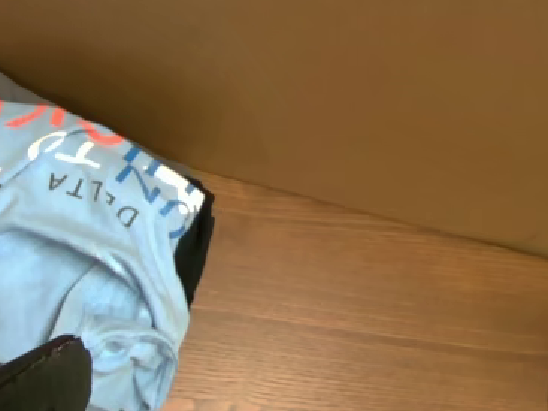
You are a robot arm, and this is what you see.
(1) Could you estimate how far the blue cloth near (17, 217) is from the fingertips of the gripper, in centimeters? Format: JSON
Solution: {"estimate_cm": 29.2}
